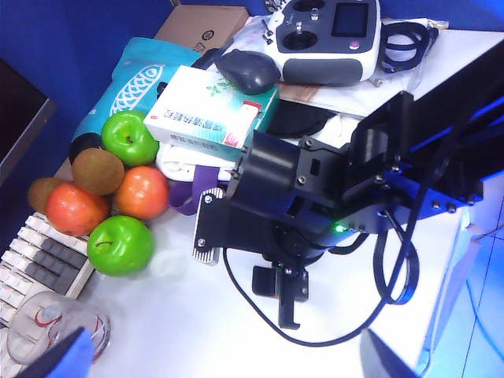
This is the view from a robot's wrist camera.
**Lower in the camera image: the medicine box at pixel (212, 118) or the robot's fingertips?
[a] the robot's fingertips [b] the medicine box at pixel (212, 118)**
a

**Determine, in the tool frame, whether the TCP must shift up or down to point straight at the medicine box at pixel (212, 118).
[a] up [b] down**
b

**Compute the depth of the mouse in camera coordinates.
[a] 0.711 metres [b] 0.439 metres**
b

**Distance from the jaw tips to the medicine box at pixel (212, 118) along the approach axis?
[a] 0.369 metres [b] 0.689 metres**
a

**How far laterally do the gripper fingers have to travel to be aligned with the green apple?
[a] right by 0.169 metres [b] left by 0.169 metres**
b

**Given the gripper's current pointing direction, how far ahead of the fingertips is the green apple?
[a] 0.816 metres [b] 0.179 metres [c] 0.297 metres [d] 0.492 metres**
c

